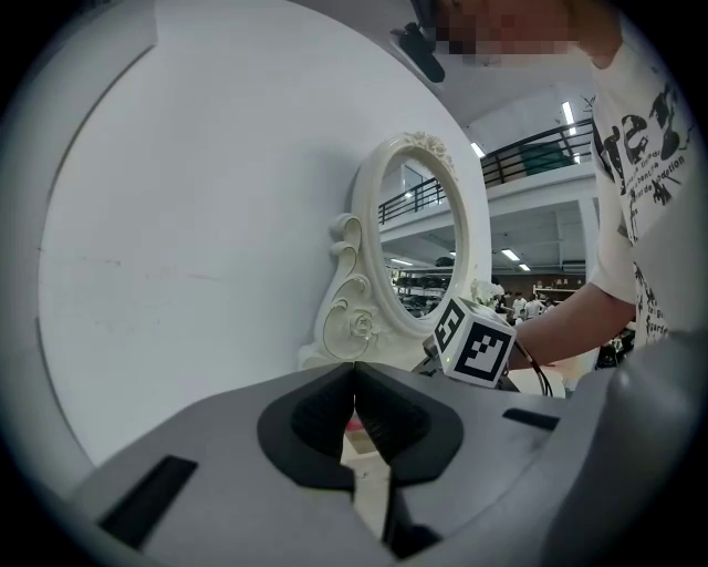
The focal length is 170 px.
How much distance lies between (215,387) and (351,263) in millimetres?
404

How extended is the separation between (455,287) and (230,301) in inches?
27.99

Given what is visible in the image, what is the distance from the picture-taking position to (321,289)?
0.37 metres

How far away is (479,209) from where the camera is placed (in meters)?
0.74

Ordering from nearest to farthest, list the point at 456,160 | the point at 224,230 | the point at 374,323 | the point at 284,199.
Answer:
the point at 224,230 < the point at 284,199 < the point at 374,323 < the point at 456,160

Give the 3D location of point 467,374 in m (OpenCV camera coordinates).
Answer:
(0.114, 0.094, 0.135)

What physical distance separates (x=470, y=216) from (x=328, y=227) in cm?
66.5

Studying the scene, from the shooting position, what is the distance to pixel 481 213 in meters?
0.76

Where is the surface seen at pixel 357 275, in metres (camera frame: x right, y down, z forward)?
(0.010, -0.013, 0.359)

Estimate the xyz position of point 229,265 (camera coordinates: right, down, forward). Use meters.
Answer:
(-0.243, -0.031, 0.285)

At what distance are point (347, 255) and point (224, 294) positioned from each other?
0.26 m

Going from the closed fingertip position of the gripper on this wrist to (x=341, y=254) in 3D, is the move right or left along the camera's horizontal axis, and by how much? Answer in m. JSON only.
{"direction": "left", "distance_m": 0.033}

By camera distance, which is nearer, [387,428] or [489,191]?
[387,428]

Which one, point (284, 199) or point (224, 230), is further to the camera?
point (284, 199)

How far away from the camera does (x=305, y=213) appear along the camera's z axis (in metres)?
0.35

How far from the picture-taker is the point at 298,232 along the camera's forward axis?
1.133 feet

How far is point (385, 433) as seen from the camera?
0.07 m

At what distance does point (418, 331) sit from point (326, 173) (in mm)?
488

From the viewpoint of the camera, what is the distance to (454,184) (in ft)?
1.86

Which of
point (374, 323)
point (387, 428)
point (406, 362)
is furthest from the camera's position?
point (406, 362)

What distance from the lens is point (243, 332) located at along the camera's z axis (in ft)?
0.97

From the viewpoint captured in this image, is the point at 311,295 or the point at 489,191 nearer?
the point at 311,295

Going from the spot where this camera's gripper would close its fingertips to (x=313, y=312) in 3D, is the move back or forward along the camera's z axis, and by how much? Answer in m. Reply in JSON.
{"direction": "forward", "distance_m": 0.252}

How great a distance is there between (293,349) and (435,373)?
283mm

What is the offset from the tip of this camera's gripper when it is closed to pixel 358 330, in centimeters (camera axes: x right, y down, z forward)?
(0.4, 5.1, 23.4)

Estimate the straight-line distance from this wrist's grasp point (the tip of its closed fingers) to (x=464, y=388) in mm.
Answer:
65

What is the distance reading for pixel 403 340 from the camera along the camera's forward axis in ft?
1.43
